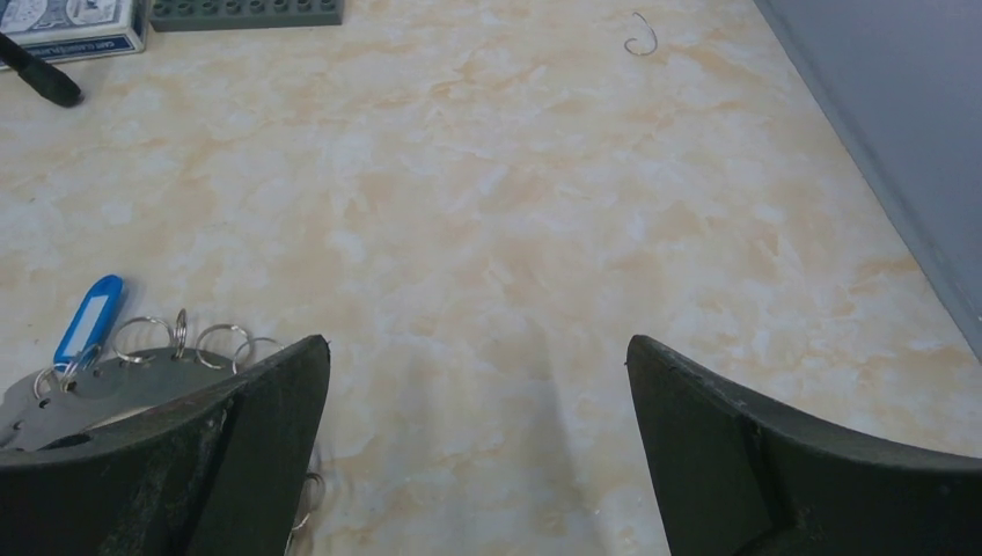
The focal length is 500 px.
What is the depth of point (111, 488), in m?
0.062
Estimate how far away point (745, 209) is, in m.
0.275
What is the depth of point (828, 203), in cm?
27.8
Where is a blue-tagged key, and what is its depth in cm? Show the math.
Pixel: (90, 327)
Edge pixels: (74, 355), (117, 276)
Size in pixels = sqrt((117 - 74)**2 + (355 - 276)**2) = 90 px
Actual size ~ 4.0 cm
Distance from the camera = focal length * actual size / size in pixels = 500 * 4.0 / 90 = 22.2 cm
